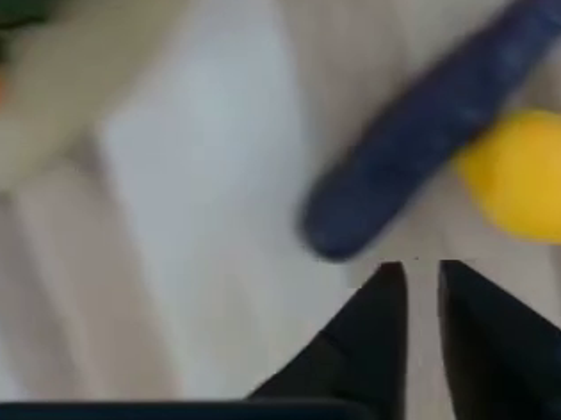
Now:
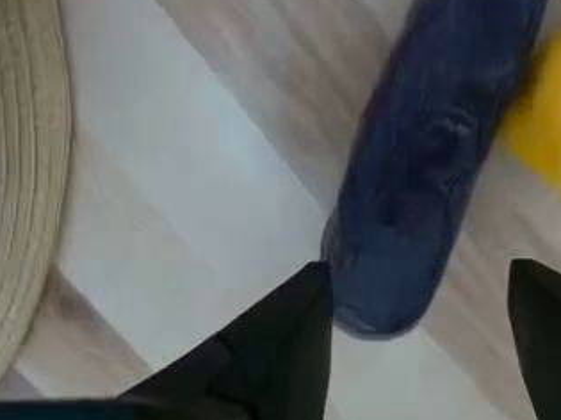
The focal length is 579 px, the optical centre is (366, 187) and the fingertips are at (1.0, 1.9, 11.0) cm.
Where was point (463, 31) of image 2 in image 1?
[464, 88]
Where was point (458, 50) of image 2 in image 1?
[457, 98]
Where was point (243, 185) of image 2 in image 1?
[266, 127]
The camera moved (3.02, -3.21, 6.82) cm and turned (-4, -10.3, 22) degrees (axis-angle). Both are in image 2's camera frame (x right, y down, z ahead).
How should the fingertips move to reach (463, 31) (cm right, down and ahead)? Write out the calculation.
Match in image 1: (464, 88)
Lens distortion: small
With the camera's turn undone = (464, 88) rotated by (4, 10.3, -22) degrees = (520, -10)
Disparity in x = 520 − 463 = 57 px
Pixels from centre = 520 − 366 = 154 px
Depth = (focal length × move right − pixels from centre × move ahead) / disparity = (579 × 3.02 − 154 × 6.82) / 57 = (1748.58 − 1050.28) / 57 = 698.3 / 57 = 12.3 cm
Right of the camera = (x − centre x) × depth / focal length = (463 − 366) × 12.3 / 579 = 2.1 cm
Down from the camera = (y − centre y) × depth / focal length = (31 − 187) × 12.3 / 579 = -3.3 cm
From the fingertips = (right, down, depth) − fingertips = (2.1, -3.3, 12.3) − (1.0, 1.9, 11.0) = (1.1, -5.2, 1.3) cm
If I closed now, would that point be between the fingertips? no
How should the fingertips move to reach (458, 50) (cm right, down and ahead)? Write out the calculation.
Match in image 1: (457, 98)
Lens distortion: small
With the camera's turn undone = (457, 98) rotated by (4, 10.3, -22) degrees = (517, 3)
Disparity in x = 517 − 458 = 59 px
Pixels from centre = 517 − 366 = 151 px
Depth = (focal length × move right − pixels from centre × move ahead) / disparity = (579 × 3.02 − 151 × 6.82) / 59 = (1748.58 − 1029.82) / 59 = 718.76 / 59 = 12.2 cm
Right of the camera = (x − centre x) × depth / focal length = (458 − 366) × 12.2 / 579 = 1.9 cm
Down from the camera = (y − centre y) × depth / focal length = (50 − 187) × 12.2 / 579 = -2.9 cm
From the fingertips = (right, down, depth) − fingertips = (1.9, -2.9, 12.2) − (1.0, 1.9, 11.0) = (0.9, -4.8, 1.2) cm
If I closed now, would that point be between the fingertips? no
